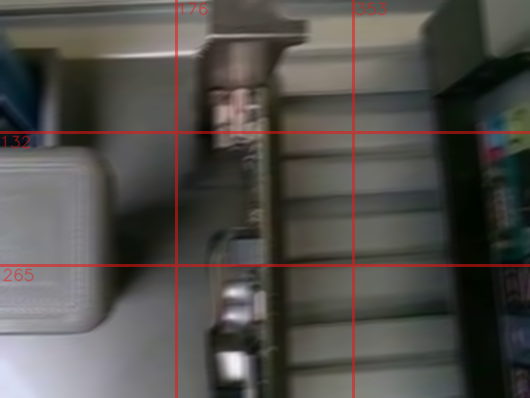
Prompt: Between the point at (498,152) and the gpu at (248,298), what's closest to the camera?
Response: gpu at (248,298)

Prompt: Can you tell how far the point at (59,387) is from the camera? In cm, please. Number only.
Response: 22

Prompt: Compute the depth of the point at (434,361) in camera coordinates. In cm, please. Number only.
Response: 25

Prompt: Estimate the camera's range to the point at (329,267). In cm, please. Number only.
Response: 25

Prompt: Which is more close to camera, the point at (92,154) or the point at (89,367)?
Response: point at (92,154)

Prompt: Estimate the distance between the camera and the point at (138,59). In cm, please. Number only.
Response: 25

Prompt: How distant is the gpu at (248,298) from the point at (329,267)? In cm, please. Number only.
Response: 9

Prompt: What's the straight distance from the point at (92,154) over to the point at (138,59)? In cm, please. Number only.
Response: 16

